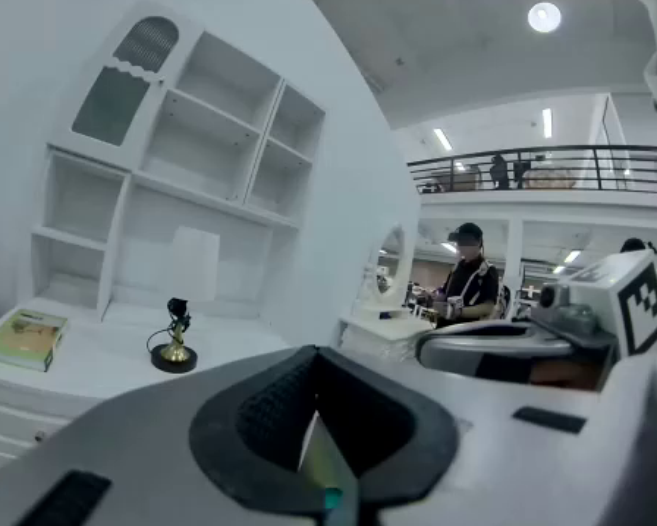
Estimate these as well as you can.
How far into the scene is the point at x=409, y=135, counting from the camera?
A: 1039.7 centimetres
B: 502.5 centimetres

B

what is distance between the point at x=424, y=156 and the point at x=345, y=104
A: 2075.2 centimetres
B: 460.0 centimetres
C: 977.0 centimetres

B

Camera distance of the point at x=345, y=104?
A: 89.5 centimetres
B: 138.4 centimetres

B

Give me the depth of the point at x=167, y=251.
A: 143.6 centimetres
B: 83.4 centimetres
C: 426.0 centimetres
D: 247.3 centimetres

B

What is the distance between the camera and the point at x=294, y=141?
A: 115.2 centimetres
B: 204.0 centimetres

A

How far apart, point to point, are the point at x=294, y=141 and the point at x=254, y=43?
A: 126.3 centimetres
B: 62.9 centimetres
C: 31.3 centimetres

B

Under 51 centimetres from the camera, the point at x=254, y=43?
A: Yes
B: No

B

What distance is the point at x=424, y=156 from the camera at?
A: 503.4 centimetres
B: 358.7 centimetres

A

